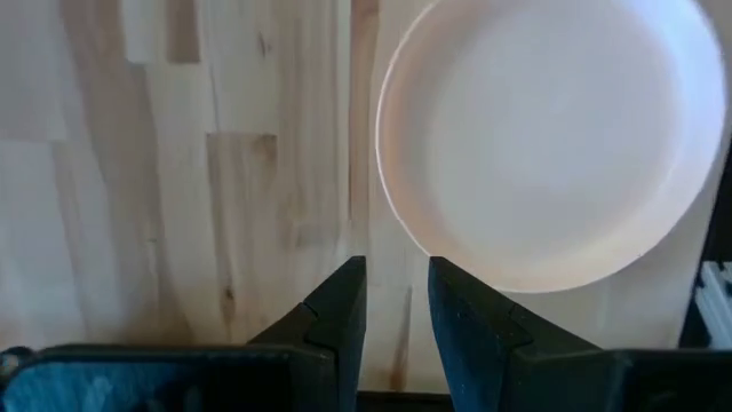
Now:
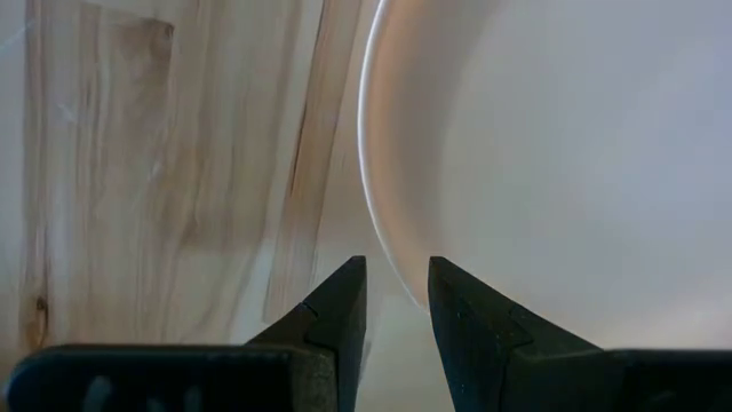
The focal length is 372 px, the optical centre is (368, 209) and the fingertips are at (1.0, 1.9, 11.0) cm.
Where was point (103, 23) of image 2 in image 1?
[242, 142]
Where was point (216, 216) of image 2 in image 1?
[312, 226]
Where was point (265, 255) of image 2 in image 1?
[342, 245]
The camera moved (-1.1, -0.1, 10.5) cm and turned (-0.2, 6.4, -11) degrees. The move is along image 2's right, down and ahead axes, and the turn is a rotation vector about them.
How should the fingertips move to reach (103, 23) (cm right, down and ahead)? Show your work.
In image 1: (242, 142)
Lens distortion: small
Without the rotation = (242, 142) rotated by (0.2, -6.4, 11) degrees = (210, 110)
Parallax in x = 210 - 103 = 107 px
Pixels from centre = 210 - 368 = -158 px
Depth = (focal length * move right - pixels from centre * move ahead) / parallax = (372 * (-1.1) - (-158) * 10.5) / 107 = (-409.2 - (-1659)) / 107 = 1249.8 / 107 = 11.7 cm
Right of the camera: about -8.5 cm
Down from the camera: about -5.9 cm
Offset = (right, down, depth) - fingertips = (-8.5, -5.9, 11.7) - (1.0, 1.9, 11.0) = (-9.5, -7.8, 0.7) cm
Between the fingers? no
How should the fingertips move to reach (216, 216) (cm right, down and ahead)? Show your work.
In image 1: (312, 226)
Lens distortion: small
Without the rotation = (312, 226) rotated by (0.2, -6.4, 11) degrees = (267, 210)
Parallax in x = 267 - 216 = 51 px
Pixels from centre = 267 - 368 = -101 px
Depth = (focal length * move right - pixels from centre * move ahead) / parallax = (372 * (-1.1) - (-101) * 10.5) / 51 = (-409.2 - (-1060.5)) / 51 = 651.3 / 51 = 12.8 cm
Right of the camera = (x - centre x) * depth / focal length = (216 - 368) * 12.8 / 372 = -5.2 cm
Down from the camera = (y - centre y) * depth / focal length = (216 - 209) * 12.8 / 372 = 0.2 cm
Offset = (right, down, depth) - fingertips = (-5.2, 0.2, 12.8) - (1.0, 1.9, 11.0) = (-6.2, -1.7, 1.8) cm
Between the fingers? no
